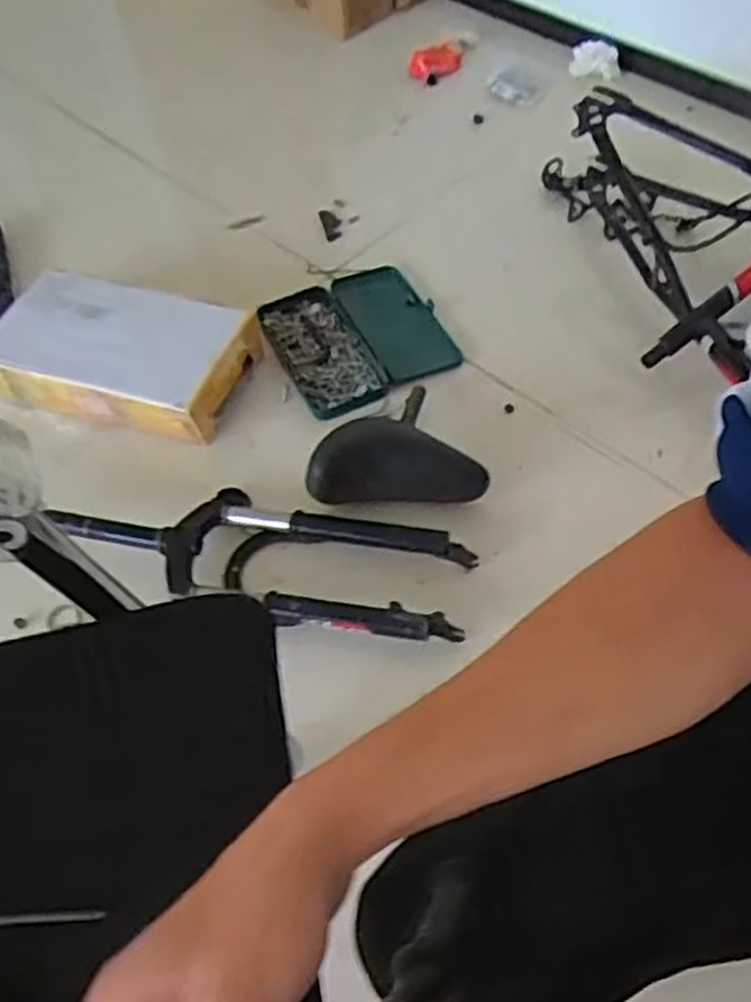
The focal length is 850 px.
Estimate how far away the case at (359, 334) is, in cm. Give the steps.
Endpoints: (283, 369), (433, 304)
Real span ≈ 24.7 cm
Span in the image = √((433 − 283)² + (369 − 304)²) = 163 px
Distance = focal length × real span / span in the image = 850 × 24.7 / 163 = 128.8 cm
